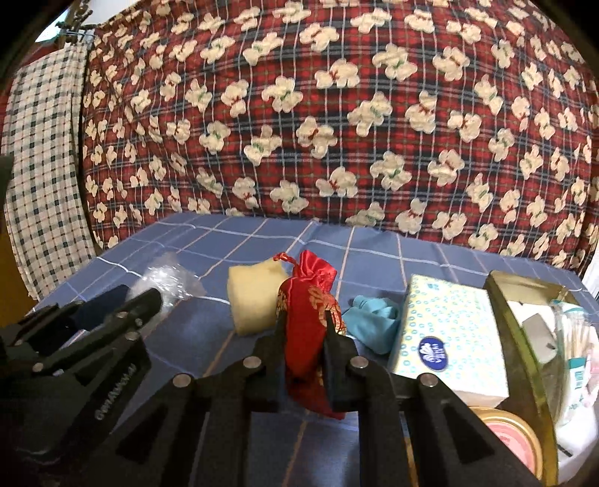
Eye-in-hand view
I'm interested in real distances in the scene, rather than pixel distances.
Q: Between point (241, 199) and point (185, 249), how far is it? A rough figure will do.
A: 7 in
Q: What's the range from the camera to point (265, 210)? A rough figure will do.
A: 19 in
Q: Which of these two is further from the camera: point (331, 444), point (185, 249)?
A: Point (185, 249)
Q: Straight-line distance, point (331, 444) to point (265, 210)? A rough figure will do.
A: 17 in
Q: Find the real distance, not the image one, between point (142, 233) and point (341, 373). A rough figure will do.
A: 20 in
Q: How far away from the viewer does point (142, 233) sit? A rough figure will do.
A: 16 in
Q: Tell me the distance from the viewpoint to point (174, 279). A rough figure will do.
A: 6 in
